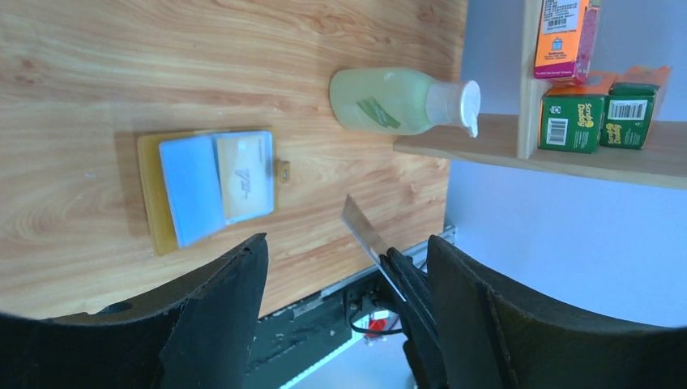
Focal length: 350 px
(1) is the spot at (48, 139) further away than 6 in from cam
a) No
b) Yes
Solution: b) Yes
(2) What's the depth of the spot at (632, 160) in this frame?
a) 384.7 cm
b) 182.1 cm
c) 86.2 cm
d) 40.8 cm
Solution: d) 40.8 cm
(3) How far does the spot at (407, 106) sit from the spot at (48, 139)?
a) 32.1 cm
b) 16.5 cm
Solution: a) 32.1 cm
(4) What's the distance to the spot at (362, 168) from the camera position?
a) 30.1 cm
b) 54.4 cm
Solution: b) 54.4 cm
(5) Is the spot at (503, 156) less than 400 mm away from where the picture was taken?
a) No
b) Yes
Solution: a) No
